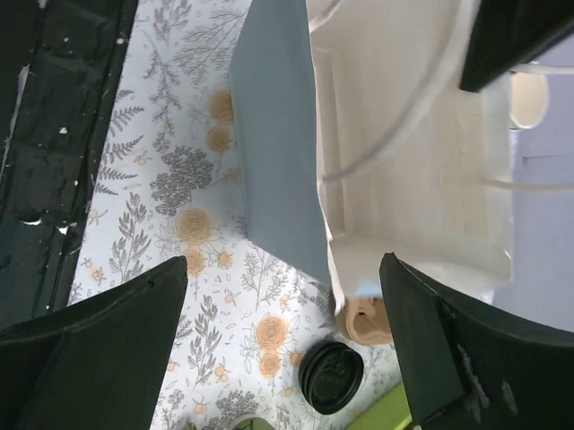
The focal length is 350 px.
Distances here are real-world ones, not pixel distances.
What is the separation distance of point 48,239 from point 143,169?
115 millimetres

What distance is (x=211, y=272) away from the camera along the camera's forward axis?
1.373 feet

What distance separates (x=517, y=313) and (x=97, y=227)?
2.363 ft

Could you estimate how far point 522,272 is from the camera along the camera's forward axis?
0.67 meters

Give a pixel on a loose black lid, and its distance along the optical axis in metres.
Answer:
(330,376), 0.475 metres

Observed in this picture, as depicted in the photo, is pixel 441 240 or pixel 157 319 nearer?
pixel 157 319

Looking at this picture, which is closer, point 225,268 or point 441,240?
point 441,240

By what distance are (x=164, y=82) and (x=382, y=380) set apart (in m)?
0.52

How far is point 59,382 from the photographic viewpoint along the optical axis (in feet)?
0.22

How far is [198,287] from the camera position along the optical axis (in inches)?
16.23

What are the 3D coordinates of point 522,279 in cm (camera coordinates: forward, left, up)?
(66.4, -44.7, -11.6)

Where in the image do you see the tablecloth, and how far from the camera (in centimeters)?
(282, 331), 46.6 centimeters

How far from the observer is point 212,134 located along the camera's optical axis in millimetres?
414

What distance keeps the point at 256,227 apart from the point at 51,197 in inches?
8.07

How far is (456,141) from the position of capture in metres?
0.25

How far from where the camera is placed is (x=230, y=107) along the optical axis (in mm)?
423

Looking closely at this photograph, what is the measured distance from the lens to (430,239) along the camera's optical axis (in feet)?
0.94

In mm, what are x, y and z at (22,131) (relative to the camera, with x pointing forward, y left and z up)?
(331, 251, 83)

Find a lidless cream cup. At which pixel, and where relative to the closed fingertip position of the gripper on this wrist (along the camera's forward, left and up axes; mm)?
(529, 98), offset (296, -311, 173)
